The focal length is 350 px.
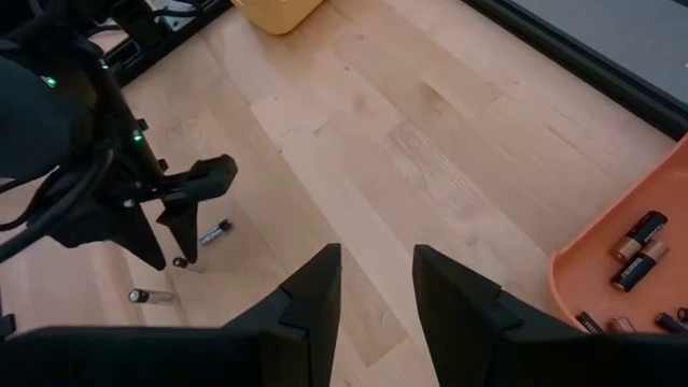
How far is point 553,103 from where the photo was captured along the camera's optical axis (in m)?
0.355

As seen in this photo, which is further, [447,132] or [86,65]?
[447,132]

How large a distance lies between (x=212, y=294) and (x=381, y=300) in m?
0.187

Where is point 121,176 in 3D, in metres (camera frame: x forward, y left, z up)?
(0.282, 0.181, 0.014)

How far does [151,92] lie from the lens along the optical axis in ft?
1.773

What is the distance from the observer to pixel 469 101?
0.383 meters

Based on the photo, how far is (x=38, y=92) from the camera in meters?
0.196

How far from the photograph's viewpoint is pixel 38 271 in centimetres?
46.6

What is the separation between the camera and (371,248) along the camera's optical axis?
13.83 inches

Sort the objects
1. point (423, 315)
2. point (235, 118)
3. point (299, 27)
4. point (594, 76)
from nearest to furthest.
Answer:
1. point (423, 315)
2. point (594, 76)
3. point (235, 118)
4. point (299, 27)

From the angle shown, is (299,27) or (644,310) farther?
(299,27)

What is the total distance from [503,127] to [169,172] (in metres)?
0.415

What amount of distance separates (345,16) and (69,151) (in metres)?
0.387

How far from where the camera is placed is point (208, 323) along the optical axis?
37.0 cm

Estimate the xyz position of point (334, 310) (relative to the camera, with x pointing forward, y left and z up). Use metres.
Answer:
(0.085, 0.002, -0.028)

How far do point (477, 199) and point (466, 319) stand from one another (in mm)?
292

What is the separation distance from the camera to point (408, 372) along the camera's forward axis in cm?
30.1
